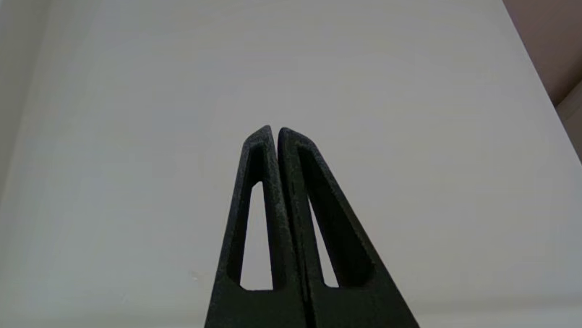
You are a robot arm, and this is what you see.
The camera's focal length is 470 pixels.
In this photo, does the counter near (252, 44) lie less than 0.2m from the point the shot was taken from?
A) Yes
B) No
B
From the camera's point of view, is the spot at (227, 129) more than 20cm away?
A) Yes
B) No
A
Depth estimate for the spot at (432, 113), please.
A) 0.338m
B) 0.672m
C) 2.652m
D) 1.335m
A
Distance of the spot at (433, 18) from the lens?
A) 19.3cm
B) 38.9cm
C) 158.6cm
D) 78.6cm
B
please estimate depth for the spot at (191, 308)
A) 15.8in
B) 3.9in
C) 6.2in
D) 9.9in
D
